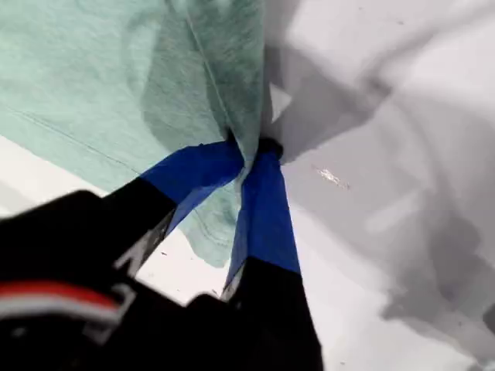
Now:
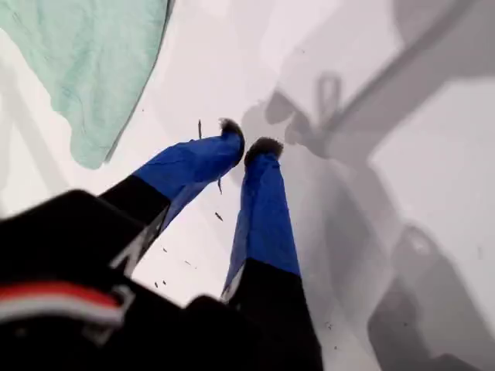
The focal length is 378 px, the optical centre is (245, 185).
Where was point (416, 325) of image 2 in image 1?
out of view
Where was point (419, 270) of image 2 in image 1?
out of view
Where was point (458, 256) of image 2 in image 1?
out of view
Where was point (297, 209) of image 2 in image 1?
[397, 198]
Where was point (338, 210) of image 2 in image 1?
[453, 191]
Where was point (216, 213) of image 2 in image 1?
hidden
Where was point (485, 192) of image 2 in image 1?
out of view
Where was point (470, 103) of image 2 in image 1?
out of view
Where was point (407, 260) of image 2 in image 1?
out of view
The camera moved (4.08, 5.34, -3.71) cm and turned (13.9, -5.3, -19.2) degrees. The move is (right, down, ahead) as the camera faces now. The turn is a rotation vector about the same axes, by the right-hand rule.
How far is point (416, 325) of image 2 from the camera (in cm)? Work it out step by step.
Match in image 1: out of view, so can't triangulate
Estimated depth ≈ 16.6 cm
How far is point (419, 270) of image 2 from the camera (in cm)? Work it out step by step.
Match in image 1: out of view, so can't triangulate
Estimated depth ≈ 15.6 cm
